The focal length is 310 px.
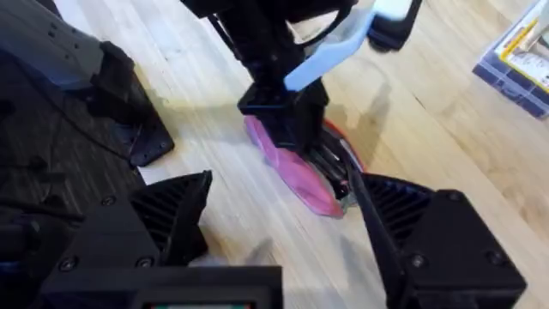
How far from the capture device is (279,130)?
0.34 m

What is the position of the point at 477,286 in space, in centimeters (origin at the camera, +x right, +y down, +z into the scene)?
(6.2, 4.3, 9.8)

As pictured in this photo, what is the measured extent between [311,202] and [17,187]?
1670mm

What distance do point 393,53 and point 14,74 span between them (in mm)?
2013

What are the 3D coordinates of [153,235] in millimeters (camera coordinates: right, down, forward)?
(-49, 34, 123)

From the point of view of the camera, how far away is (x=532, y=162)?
47.8 centimetres

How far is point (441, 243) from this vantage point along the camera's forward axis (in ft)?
0.37

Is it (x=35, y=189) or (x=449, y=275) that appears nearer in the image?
(x=449, y=275)

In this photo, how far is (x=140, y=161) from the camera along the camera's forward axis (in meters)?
0.51

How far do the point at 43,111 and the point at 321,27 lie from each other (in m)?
1.67

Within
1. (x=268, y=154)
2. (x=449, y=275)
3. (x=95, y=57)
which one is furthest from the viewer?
(x=268, y=154)

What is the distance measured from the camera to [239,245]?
1.551ft

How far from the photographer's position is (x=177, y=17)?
1.973ft

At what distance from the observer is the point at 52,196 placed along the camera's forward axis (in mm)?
1478

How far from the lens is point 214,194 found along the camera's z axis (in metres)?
0.50

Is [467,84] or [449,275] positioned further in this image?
[467,84]

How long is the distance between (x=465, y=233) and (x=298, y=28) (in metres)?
0.53

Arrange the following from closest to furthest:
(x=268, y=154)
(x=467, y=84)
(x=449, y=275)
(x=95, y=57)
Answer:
(x=449, y=275)
(x=95, y=57)
(x=268, y=154)
(x=467, y=84)

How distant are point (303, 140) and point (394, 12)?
6.49 inches

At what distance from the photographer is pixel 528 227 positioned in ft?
1.48

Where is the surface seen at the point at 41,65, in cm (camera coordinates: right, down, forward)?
(-27.3, -9.7, 36.1)

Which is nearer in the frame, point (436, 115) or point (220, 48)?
point (436, 115)

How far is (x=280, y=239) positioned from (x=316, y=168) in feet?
0.41
